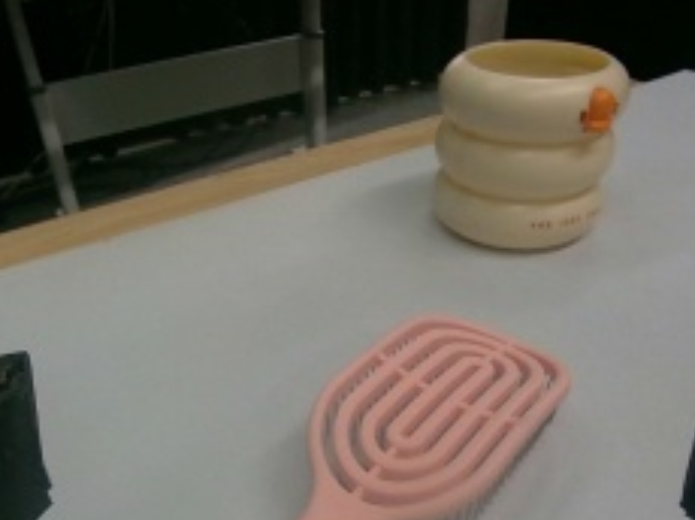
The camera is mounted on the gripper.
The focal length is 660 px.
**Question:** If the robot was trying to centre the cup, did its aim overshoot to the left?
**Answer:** yes

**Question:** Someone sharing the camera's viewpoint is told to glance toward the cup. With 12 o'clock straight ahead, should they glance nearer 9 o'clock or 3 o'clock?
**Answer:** 3 o'clock

